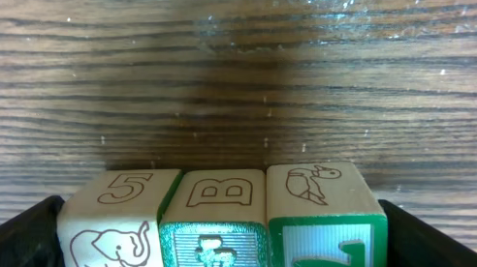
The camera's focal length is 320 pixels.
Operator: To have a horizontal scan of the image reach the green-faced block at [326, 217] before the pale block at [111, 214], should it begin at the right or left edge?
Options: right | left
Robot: right
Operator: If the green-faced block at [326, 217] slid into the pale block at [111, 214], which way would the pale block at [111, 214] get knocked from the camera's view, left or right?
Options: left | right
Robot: left
